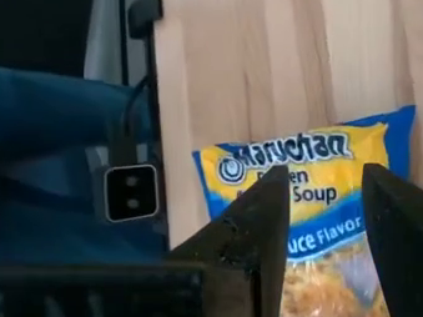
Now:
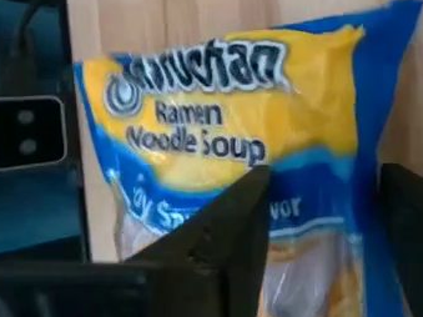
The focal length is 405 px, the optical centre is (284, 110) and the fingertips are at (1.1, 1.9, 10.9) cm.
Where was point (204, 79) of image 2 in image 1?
[296, 156]
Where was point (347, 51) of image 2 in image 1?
[381, 136]
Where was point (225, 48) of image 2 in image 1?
[310, 137]
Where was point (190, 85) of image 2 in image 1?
[285, 160]
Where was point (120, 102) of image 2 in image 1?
[229, 175]
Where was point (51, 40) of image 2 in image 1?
[144, 123]
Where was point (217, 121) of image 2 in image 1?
[305, 180]
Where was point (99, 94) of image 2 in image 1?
[213, 170]
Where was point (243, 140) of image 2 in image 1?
[322, 189]
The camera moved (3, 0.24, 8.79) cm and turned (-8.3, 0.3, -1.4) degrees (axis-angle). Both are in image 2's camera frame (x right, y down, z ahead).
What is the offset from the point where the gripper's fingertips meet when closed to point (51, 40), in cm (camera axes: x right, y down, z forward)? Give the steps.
In image 1: (144, 123)
Lens distortion: small
Corrected for the turn = (144, 123) rotated by (8.3, -0.3, 1.4) degrees = (141, 61)
Parallax in x = 141 - 51 = 90 px
Pixels from centre = 141 - 284 = -143 px
Depth = (focal length * move right - pixels from centre * move ahead) / parallax = (405 * 3 - (-143) * 8.79) / 90 = (1215 - (-1256.97)) / 90 = 2471.97 / 90 = 27.5 cm
Right of the camera = (x - centre x) * depth / focal length = (51 - 284) * 27.5 / 405 = -15.8 cm
Down from the camera = (y - centre y) * depth / focal length = (40 - 110) * 27.5 / 405 = -4.8 cm
Offset = (right, down, depth) - fingertips = (-15.8, -4.8, 27.5) - (1.1, 1.9, 10.9) = (-16.9, -6.7, 16.6) cm
Between the fingers? no
